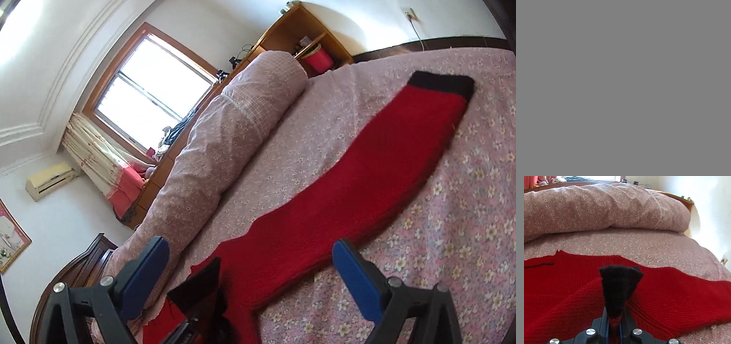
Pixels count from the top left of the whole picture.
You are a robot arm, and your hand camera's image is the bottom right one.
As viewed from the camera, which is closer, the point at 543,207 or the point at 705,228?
the point at 543,207

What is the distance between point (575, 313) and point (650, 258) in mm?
228

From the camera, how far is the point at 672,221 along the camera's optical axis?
0.50 metres

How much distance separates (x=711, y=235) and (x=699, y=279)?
148.9 cm

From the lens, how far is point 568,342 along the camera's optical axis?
5.8cm

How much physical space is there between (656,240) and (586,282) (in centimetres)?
31.1

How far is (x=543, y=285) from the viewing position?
15.4 centimetres

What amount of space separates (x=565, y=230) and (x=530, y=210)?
0.13 meters

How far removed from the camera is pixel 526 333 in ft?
0.23

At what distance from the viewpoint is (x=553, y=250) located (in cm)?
25.7

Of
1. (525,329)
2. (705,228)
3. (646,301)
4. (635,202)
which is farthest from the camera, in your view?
(705,228)

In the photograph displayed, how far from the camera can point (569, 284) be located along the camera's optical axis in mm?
166

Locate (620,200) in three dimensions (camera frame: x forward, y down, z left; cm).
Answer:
(36.4, -20.4, 1.8)

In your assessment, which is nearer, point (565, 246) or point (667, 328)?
point (667, 328)

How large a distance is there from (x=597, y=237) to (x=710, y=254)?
0.48m

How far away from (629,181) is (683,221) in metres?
2.07

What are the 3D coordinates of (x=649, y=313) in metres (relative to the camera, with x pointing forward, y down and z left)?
(0.144, 0.071, -0.032)

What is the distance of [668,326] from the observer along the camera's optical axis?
0.420 feet

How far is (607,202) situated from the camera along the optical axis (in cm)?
33.6

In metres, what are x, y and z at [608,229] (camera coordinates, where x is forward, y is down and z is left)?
(0.413, -0.113, 0.066)

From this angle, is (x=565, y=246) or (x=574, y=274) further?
(x=565, y=246)

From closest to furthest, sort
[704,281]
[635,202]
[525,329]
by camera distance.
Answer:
[525,329] < [704,281] < [635,202]

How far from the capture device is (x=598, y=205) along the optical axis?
321 millimetres
